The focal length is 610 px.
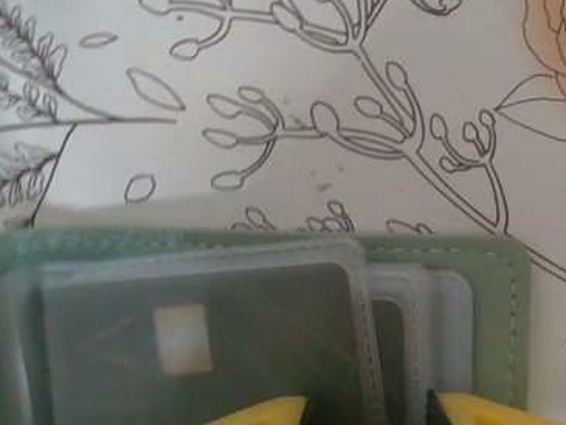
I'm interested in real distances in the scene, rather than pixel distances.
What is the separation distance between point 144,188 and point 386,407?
0.055m

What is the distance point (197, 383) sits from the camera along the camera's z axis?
0.104 metres

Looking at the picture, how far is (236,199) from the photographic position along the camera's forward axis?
0.106 metres

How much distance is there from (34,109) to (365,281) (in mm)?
65

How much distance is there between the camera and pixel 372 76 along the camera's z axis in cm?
9.7

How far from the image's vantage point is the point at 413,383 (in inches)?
3.83

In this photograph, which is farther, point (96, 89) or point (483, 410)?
point (96, 89)

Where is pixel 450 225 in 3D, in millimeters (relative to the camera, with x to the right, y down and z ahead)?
(28, 2, 98)

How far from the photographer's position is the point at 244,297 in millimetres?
101

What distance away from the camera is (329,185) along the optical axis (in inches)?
4.00

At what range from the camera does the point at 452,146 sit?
9.6 cm

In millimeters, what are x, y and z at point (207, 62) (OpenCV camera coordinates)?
(-13, -25, 104)

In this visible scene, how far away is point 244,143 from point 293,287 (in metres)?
0.026

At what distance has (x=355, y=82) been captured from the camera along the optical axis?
0.322 ft

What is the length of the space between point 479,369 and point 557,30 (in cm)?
5.7

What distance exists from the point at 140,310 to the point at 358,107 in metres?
0.050

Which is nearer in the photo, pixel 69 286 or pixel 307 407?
pixel 307 407

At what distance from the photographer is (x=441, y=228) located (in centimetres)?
9.8

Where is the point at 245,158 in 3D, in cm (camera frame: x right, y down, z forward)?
(-0.6, -0.9, 10.4)
